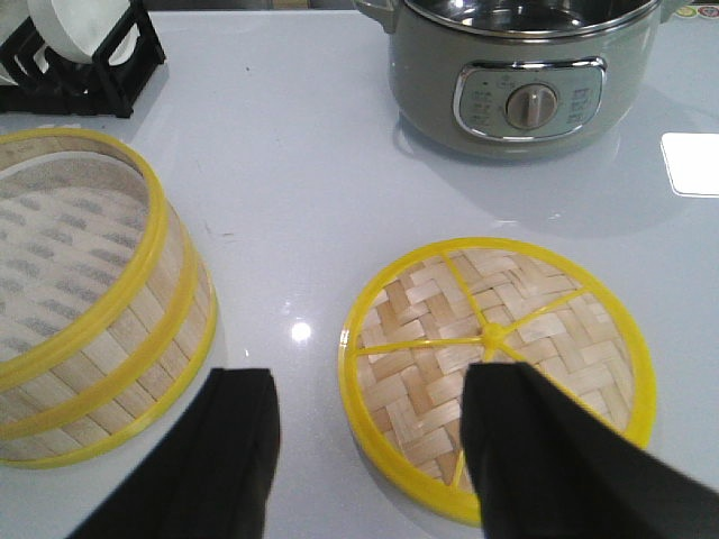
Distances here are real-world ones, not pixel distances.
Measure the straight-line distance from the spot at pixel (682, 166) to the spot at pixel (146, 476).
56.7 centimetres

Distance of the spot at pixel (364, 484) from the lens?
36.9 centimetres

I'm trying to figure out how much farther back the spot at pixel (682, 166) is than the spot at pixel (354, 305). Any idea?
8.9 centimetres

